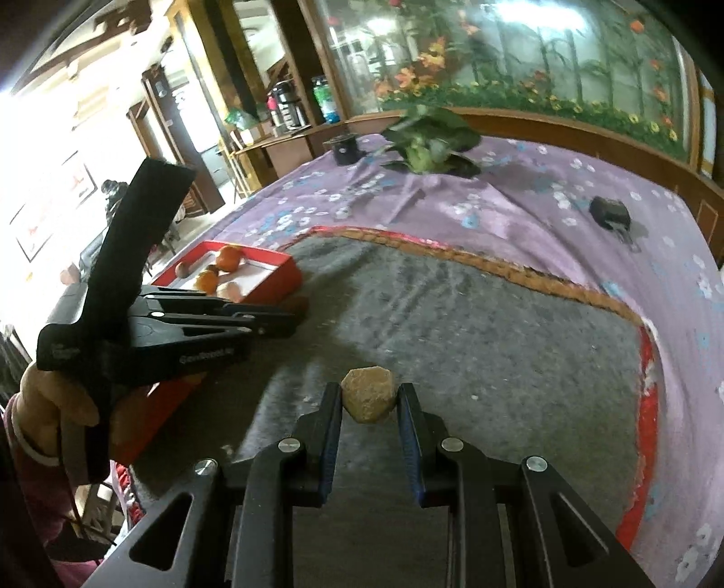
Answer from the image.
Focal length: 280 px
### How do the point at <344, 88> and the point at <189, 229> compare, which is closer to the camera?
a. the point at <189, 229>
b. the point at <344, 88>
b.

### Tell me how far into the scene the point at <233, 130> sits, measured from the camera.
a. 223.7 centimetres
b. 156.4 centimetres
b.

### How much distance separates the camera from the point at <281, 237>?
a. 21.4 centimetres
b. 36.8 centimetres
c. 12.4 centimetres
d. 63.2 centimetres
b.

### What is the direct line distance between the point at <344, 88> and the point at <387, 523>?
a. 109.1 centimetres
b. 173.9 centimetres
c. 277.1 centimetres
b.

